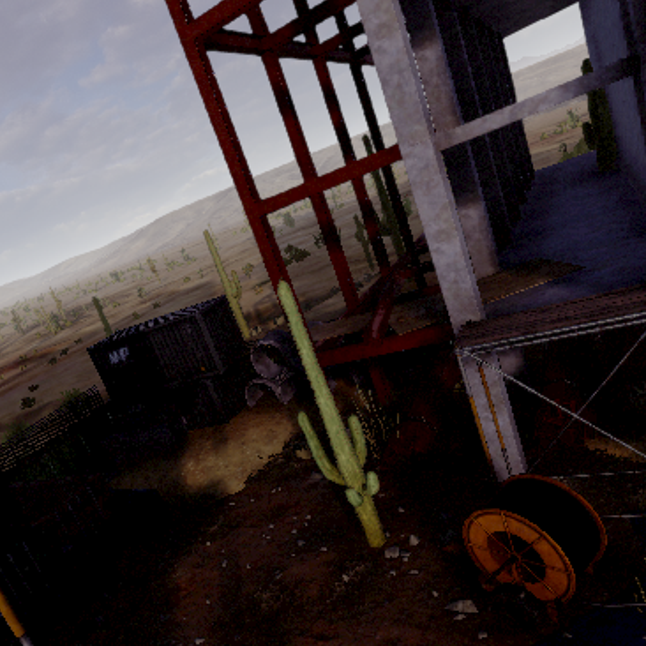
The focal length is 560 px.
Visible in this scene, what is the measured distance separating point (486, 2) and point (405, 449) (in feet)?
56.2

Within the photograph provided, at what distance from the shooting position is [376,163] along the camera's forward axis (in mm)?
12426

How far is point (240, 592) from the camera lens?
1229 cm

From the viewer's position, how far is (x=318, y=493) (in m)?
15.8

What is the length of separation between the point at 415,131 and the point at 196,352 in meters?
13.1

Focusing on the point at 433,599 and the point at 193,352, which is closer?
the point at 433,599

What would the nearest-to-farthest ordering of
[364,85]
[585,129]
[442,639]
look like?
1. [442,639]
2. [364,85]
3. [585,129]

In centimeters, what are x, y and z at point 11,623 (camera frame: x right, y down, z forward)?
(-262, 254, 420)

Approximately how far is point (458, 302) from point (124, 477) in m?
15.0

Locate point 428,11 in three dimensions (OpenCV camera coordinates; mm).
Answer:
(2328, -7288, 14844)

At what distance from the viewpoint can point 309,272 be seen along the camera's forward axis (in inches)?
3162

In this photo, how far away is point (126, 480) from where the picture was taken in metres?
20.6

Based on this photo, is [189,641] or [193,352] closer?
[189,641]

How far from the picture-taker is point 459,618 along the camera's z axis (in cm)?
994

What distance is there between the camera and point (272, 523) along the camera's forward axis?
589 inches

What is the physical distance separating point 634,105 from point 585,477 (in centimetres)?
886

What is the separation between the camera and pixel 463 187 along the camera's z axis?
15829 mm

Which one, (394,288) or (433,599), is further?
(394,288)

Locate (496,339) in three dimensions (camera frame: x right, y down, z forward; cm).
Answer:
(312, 39, 1103)

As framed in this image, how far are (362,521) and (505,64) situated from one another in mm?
28136

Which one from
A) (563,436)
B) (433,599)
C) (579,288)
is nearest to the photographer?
(433,599)

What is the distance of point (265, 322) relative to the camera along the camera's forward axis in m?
55.4

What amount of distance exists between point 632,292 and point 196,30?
403 inches
